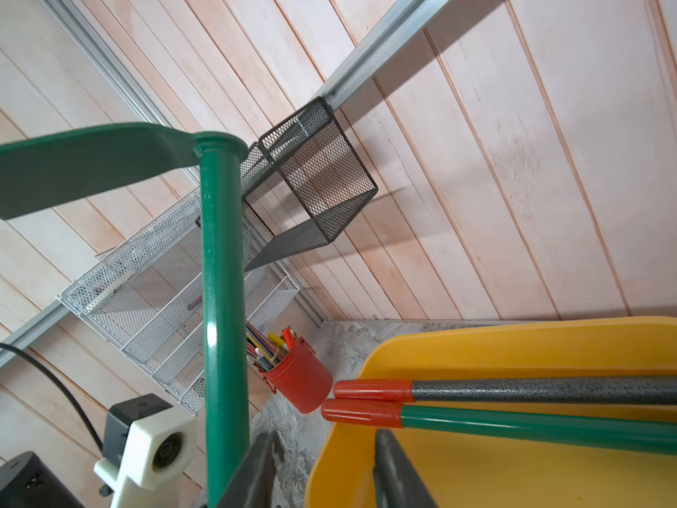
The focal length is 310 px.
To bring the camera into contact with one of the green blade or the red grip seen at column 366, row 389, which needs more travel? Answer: the red grip
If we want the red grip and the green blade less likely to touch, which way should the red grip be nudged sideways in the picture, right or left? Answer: right
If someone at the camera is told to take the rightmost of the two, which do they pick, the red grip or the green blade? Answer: the red grip
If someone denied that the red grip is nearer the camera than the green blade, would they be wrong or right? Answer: right
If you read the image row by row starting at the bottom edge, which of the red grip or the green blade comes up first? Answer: the red grip
